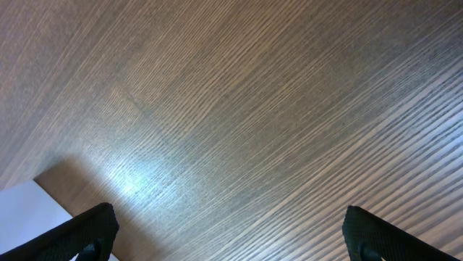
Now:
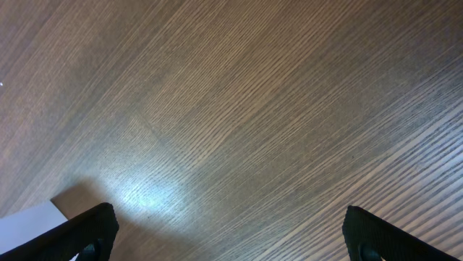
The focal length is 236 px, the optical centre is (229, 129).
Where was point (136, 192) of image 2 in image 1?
[121, 168]
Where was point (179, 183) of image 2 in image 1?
[166, 157]
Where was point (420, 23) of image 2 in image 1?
out of view
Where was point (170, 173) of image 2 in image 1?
[155, 147]
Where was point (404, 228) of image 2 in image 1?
[392, 194]
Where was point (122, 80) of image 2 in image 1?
[99, 48]
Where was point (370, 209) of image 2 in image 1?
[360, 176]
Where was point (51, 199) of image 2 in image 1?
[34, 179]
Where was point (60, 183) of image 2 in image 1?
[42, 161]
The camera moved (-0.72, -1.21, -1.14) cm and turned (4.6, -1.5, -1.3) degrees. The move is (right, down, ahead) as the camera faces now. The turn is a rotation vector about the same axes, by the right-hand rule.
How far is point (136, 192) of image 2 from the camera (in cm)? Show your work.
Match in image 1: (121, 168)
Lens distortion: small
Without the rotation = (121, 168) rotated by (-4.6, 1.5, 1.3) degrees = (126, 185)
Disparity in x = 126 − 136 = -10 px
Pixels from centre = 126 − 229 = -103 px
Depth = (focal length × move right − pixels from centre × move ahead) ÷ disparity = (236 × (-0.72) − (-103) × (-1.14)) ÷ (-10) = (-169.92 − 117.42) ÷ (-10) = -287.34 ÷ (-10) = 28.7 cm
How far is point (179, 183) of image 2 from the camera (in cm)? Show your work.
Match in image 1: (166, 157)
Lens distortion: small
Without the rotation = (166, 157) rotated by (-4.6, 1.5, 1.3) degrees = (171, 175)
Disparity in x = 171 − 179 = -8 px, too small to triangulate
Depth ≈ 27.6 cm
